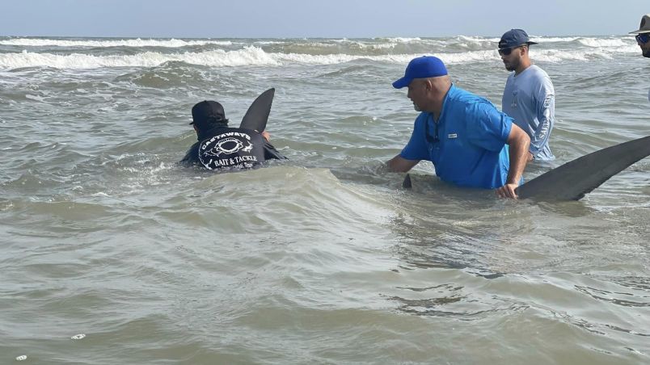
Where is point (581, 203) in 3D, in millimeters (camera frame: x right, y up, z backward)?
(2183, -175, -6234)

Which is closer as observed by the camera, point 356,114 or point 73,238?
point 73,238

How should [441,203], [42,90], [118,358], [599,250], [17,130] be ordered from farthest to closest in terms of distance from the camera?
[42,90], [17,130], [441,203], [599,250], [118,358]

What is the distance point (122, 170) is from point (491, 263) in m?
4.97

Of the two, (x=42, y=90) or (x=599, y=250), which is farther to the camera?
(x=42, y=90)

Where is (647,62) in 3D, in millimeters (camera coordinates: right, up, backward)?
(11823, 4406, -26906)

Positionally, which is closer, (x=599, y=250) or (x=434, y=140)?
(x=599, y=250)

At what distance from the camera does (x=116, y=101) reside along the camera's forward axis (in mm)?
14516

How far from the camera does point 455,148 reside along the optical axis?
6070mm

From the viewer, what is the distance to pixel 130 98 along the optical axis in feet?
49.4

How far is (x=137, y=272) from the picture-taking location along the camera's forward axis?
4031mm

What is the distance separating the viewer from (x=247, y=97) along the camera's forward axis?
15.4m

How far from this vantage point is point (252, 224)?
510 cm

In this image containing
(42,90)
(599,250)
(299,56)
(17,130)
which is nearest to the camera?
(599,250)

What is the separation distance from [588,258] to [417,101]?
2.05 m

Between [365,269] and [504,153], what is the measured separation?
2.55 metres

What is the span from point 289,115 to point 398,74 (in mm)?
9224

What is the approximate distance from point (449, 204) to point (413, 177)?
1113 mm

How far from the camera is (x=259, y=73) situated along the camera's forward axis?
22844 mm

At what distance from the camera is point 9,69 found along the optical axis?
69.9 feet

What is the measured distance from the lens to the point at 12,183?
7387 mm

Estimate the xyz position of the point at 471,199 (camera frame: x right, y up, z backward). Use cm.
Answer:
(122, -14, -608)

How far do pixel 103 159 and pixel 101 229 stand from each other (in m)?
3.92
